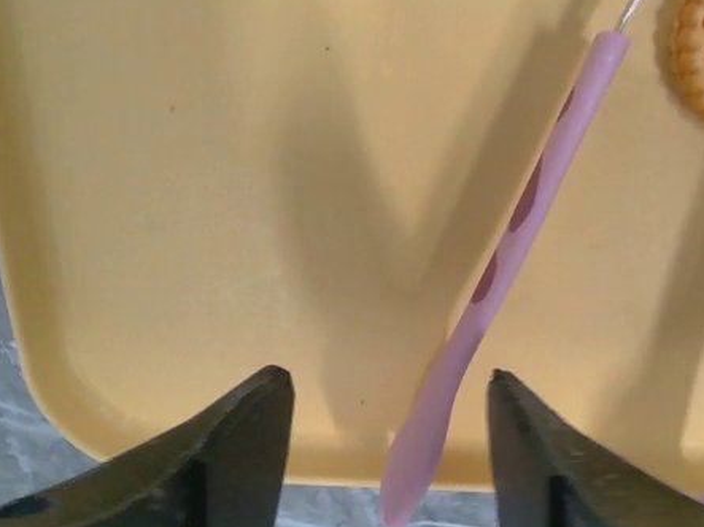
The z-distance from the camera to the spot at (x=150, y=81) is 17.2cm.
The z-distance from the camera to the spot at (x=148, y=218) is 18.4cm.
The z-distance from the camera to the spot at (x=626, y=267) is 17.1cm.
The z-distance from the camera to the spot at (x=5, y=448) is 21.9cm.
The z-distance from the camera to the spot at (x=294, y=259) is 18.2cm.
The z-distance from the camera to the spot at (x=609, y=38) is 13.8cm.
